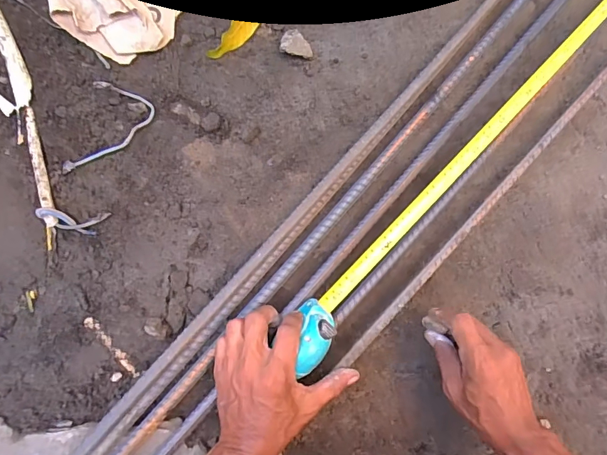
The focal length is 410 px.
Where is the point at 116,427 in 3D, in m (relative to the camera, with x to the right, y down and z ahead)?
(-0.178, 0.191, 0.401)

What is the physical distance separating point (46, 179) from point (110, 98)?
109mm

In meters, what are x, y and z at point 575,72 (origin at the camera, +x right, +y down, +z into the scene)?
(0.351, -0.200, 0.517)

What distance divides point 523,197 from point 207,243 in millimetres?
381

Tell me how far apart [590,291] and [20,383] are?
0.635 meters

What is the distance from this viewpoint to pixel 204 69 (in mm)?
488

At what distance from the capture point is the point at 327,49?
1.653 ft

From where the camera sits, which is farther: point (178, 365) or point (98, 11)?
point (98, 11)

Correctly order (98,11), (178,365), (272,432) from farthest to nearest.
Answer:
(98,11) → (178,365) → (272,432)

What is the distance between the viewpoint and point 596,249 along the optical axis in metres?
0.490

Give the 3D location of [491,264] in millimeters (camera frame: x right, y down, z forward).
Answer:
(224, 43, 479)

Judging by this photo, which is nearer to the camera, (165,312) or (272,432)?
(272,432)

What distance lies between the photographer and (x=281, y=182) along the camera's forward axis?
0.478 metres

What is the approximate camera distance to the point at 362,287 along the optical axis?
438 mm

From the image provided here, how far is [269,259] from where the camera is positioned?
439 mm

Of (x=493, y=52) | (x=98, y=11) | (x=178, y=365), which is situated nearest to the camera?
(x=178, y=365)

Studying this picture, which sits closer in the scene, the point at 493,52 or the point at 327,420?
the point at 327,420

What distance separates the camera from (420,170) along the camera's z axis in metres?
0.468

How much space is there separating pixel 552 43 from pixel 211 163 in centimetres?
46.2

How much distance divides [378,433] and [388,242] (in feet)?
0.682

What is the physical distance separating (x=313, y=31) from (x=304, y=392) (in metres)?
0.414

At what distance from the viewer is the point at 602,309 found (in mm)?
478

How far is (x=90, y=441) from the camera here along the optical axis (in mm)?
392
